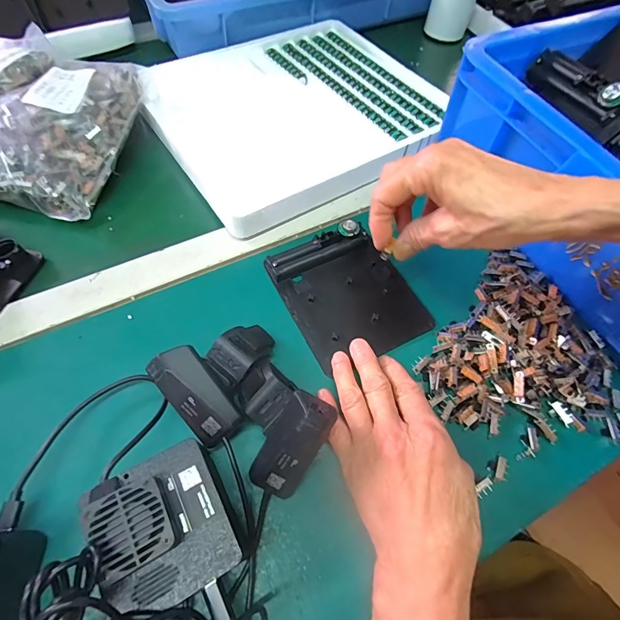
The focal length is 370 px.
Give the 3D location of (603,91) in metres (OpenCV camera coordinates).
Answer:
(0.255, -0.190, 0.323)

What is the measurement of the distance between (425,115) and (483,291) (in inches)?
9.40

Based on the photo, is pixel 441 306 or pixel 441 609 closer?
pixel 441 609

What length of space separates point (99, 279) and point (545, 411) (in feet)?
1.29

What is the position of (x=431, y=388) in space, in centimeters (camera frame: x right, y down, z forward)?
(9.6, 6.2, 29.5)

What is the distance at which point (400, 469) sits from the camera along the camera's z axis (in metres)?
0.23

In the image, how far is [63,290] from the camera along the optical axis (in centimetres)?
33.0

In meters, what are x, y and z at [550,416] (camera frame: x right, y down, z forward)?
(0.188, 0.083, 0.291)

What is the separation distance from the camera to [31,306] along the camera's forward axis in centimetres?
32.1

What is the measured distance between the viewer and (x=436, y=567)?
0.20 m

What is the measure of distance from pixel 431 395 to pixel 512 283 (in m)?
0.14

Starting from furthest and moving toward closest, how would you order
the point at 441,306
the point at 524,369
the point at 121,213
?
1. the point at 121,213
2. the point at 441,306
3. the point at 524,369

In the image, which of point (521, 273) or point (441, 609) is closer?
point (441, 609)

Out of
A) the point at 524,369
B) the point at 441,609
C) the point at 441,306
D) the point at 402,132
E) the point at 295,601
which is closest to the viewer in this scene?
the point at 441,609

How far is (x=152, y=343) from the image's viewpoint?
0.31 meters

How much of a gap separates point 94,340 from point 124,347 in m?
0.03

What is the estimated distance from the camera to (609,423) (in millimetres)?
288

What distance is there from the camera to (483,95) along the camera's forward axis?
0.33m

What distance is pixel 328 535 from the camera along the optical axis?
0.25 meters

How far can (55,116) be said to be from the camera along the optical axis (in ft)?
1.22

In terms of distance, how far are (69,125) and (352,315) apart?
34.2cm

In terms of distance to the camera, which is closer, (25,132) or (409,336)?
(409,336)

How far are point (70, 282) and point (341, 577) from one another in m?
0.32
